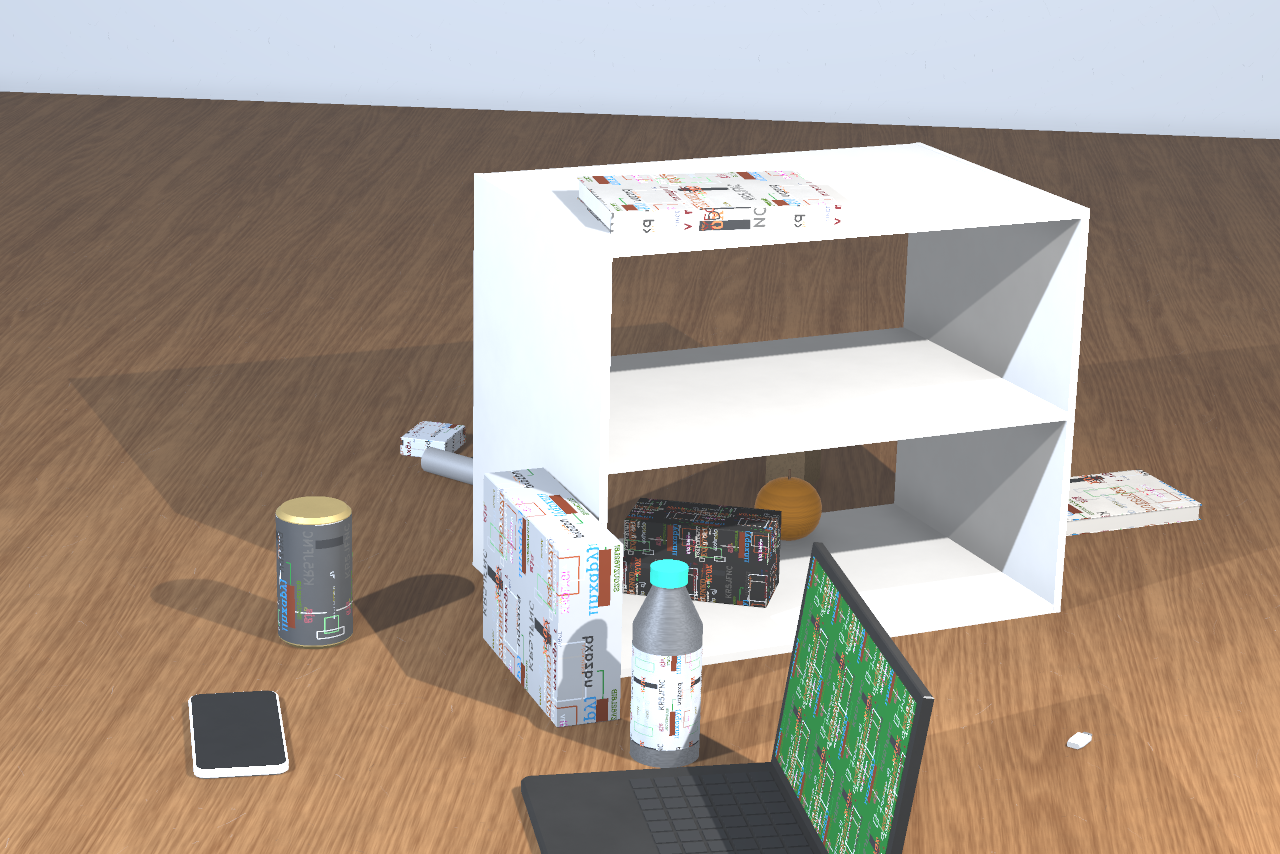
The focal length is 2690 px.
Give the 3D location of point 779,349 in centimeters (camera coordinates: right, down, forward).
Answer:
(13.5, -7.5, 259.8)

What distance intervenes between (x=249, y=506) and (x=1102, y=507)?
2.828ft

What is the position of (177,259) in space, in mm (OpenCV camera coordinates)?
(-633, -229, 3677)

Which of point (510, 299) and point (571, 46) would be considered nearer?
point (510, 299)

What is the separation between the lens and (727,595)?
245.9 centimetres

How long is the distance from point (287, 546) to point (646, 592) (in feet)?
1.138

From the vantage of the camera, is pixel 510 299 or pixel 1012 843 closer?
pixel 1012 843

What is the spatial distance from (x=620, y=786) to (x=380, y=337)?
4.405 ft

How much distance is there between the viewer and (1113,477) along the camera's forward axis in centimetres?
280.9

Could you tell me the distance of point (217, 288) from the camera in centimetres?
353.3

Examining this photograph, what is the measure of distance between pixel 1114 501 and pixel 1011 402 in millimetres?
338

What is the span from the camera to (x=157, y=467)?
2.825 m

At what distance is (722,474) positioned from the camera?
9.330 ft

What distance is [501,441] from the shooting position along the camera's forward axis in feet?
8.065

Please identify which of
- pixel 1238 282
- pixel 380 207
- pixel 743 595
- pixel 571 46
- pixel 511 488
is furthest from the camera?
pixel 571 46

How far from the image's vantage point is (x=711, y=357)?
2567mm

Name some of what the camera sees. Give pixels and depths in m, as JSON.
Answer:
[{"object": "book", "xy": [1124, 502], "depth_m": 2.733}, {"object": "box", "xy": [432, 438], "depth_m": 2.874}]

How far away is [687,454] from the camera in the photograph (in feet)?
7.481
